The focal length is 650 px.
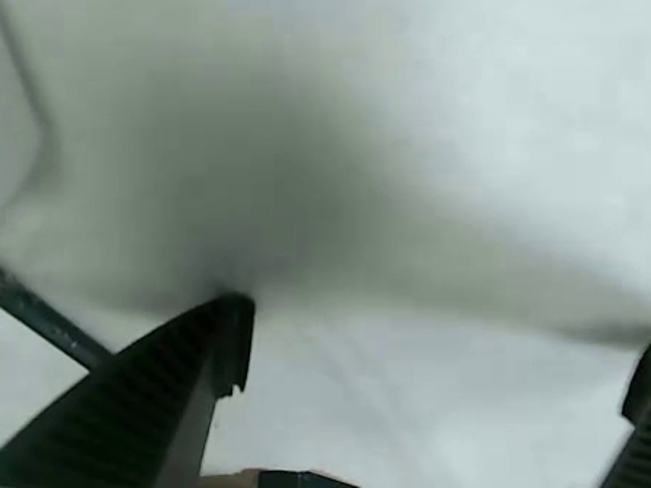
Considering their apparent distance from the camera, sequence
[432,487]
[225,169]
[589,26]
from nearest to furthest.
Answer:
[589,26] < [225,169] < [432,487]

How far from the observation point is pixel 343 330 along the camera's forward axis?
0.447 feet

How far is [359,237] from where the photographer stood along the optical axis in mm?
116

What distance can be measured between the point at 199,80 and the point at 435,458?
0.121 metres

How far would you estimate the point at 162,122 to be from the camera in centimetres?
10.0

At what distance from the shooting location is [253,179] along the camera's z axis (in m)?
0.107

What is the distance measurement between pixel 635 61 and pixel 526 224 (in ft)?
0.103

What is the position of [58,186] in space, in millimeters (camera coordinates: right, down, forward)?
(-46, -10, 111)

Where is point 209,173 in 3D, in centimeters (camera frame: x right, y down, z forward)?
(-1.9, -1.2, 10.7)

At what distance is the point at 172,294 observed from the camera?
0.133 m

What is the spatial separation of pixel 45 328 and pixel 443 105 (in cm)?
9.4

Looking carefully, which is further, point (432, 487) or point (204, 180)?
point (432, 487)

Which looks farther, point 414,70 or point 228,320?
point 228,320

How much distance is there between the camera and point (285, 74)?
0.092m

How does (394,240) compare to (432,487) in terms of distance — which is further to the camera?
(432,487)

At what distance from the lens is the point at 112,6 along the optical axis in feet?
0.281

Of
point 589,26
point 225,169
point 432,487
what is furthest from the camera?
point 432,487

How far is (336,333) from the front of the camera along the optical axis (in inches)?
5.41

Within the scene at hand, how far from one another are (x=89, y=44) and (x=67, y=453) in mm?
56

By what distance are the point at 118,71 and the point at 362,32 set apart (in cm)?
3.6

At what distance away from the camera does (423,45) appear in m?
0.088

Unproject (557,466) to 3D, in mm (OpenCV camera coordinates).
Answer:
(59, 56, 172)
